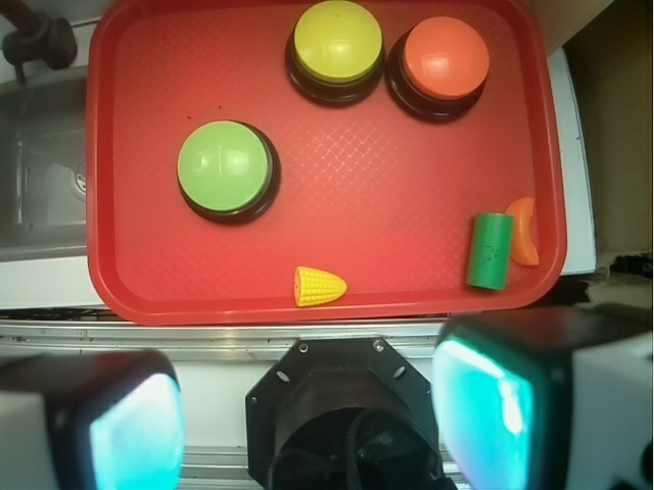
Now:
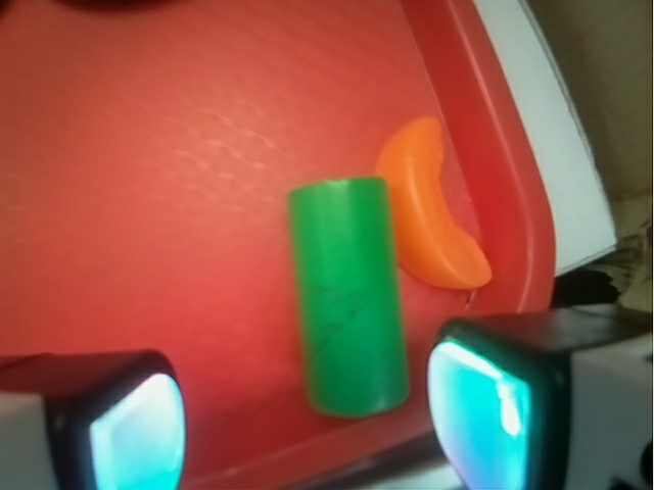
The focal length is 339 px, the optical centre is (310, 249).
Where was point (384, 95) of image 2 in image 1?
[509, 183]
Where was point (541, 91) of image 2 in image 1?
[579, 195]
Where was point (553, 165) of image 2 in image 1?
[575, 230]
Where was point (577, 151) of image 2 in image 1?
[589, 227]
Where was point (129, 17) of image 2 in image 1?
[415, 125]
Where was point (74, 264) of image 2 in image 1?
[377, 220]
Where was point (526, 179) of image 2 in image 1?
[559, 232]
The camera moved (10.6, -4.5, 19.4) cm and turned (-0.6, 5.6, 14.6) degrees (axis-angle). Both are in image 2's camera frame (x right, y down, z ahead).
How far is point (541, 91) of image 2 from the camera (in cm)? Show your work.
In image 1: (579, 195)
Lens distortion: too large to triangulate
Depth by eye ≈ 15.0 cm
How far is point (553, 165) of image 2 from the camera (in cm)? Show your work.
In image 1: (575, 230)
Lens distortion: too large to triangulate
Depth by eye ≈ 14.8 cm
